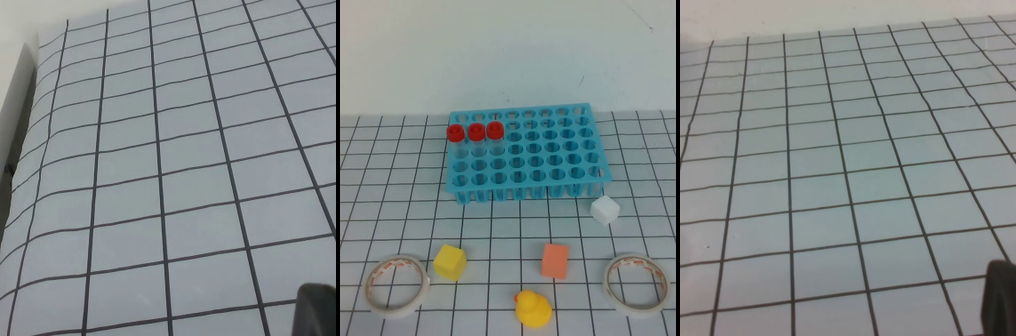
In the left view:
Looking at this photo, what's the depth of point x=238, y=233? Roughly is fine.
Roughly 317 mm.
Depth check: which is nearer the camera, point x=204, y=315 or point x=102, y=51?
Looks like point x=204, y=315.
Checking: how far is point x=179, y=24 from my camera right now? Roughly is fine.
I'd say 550 mm.
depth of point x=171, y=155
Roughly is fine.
387 mm from the camera.
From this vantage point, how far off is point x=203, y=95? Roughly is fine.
Looks like 439 mm.
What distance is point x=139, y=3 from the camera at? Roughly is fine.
It's roughly 612 mm from the lens.
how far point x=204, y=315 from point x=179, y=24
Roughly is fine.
Roughly 351 mm.
